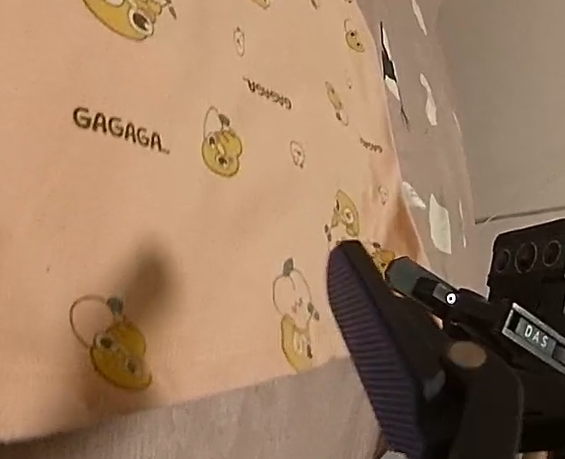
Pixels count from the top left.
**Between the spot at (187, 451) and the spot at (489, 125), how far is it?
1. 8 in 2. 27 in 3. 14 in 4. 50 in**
4

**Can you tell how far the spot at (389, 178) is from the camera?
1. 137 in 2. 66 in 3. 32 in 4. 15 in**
4

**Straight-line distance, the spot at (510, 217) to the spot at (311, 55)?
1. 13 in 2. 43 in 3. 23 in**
2

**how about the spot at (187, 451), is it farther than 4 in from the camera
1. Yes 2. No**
1

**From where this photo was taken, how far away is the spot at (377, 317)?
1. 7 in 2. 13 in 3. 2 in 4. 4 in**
4

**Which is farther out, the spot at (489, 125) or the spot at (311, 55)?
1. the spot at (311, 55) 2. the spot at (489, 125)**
2

